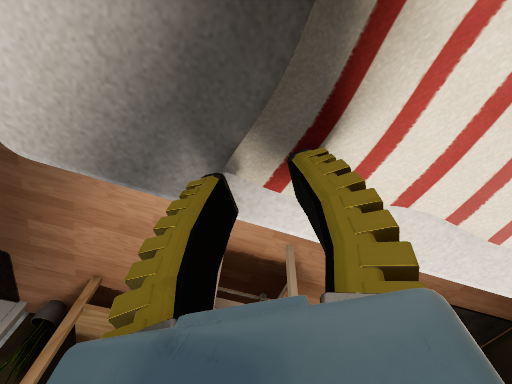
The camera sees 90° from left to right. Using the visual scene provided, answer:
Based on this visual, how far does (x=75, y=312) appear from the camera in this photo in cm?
136.1

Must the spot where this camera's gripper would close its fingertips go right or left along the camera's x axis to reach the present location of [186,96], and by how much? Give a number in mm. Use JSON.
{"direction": "left", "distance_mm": 44}

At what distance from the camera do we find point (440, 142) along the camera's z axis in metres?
0.163

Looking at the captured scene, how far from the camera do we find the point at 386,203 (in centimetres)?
18.8

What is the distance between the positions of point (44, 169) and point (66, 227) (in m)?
0.347

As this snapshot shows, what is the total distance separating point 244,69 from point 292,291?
3.842 ft

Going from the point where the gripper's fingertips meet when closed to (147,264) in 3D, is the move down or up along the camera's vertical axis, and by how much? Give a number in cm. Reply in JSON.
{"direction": "down", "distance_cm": 2.7}

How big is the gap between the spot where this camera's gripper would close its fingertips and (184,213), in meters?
0.046

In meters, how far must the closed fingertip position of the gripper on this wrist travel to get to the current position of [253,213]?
0.059

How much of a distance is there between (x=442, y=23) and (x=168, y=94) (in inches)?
5.91

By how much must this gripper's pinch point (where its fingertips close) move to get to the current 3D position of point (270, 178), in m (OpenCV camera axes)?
(0.007, -0.008, 0.037)

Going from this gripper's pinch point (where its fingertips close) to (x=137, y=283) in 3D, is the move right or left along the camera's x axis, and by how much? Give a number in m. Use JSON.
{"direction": "left", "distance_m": 0.043}

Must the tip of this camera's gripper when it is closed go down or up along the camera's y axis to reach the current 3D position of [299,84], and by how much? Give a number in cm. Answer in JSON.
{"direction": "up", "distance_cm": 6.0}

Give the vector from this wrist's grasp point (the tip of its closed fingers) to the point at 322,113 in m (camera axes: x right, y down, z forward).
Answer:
(0.037, -0.046, 0.014)

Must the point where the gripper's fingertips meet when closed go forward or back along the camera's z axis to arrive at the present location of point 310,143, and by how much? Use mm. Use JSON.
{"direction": "forward", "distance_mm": 25}

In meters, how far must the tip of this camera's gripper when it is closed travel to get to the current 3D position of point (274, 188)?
0.043

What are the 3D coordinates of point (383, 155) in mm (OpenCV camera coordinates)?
(84, -24, 169)

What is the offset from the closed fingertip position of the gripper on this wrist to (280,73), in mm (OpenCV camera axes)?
(11, -65, 4)

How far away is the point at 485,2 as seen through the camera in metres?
0.125

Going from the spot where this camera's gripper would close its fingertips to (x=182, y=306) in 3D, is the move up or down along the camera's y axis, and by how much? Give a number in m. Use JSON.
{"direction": "down", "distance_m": 0.035}
